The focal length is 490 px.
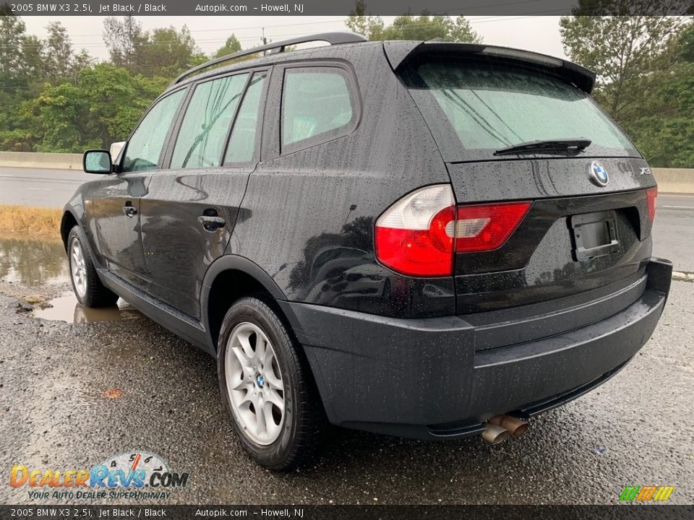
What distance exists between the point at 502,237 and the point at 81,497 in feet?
6.60

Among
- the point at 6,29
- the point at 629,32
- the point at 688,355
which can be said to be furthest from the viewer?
the point at 6,29

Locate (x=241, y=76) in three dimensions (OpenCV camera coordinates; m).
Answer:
(-0.58, -1.01, 2.70)

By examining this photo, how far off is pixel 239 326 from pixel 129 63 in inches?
2552

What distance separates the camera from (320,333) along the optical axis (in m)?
1.87

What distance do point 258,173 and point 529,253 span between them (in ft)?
4.06

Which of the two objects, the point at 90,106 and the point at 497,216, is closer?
the point at 497,216

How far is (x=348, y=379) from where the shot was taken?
183 cm

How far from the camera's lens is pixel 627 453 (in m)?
2.40

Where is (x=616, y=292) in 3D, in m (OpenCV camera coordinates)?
(1.22, 0.15, 2.22)

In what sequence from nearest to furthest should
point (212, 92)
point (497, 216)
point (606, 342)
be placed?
point (497, 216)
point (606, 342)
point (212, 92)

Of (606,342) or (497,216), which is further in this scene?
(606,342)

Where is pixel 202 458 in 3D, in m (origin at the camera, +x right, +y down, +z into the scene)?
(-0.68, 0.93, 2.31)

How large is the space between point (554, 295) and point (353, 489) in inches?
45.9

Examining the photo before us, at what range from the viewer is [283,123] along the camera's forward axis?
232cm

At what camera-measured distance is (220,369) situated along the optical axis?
2.48m

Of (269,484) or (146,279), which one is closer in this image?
(269,484)

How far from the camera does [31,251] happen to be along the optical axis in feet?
22.9

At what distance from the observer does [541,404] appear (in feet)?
6.44

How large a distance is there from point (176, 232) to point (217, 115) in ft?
2.31

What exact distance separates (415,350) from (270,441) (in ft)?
3.10

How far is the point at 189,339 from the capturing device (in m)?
2.86

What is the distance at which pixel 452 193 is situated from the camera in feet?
5.49
